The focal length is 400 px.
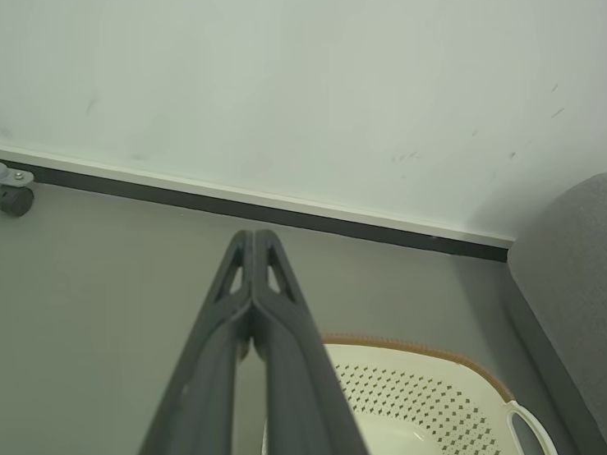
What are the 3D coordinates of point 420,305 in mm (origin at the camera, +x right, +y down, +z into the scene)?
(218, 146, 776)

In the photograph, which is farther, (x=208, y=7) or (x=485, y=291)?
(x=485, y=291)

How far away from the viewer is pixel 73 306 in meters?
0.560

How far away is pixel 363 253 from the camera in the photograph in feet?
2.740

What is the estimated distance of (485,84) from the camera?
26.69 inches

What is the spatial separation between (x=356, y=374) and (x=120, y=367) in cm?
32.2

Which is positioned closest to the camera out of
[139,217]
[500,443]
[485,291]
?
[500,443]

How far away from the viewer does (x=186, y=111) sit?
65.9 cm

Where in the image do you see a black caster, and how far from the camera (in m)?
(11, 199), 0.612 m

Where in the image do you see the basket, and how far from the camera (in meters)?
(418,355), 0.528 meters

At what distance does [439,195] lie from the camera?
2.670 ft

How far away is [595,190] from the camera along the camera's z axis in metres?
0.649

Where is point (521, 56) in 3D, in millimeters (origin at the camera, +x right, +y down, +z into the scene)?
(337, -266, 653)

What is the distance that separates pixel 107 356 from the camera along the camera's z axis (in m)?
0.524

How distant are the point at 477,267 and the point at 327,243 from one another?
33.8 cm

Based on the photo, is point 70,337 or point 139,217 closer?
point 70,337

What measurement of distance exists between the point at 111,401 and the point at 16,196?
1.294 ft

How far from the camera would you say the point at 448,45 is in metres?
0.634

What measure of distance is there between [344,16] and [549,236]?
0.477 m
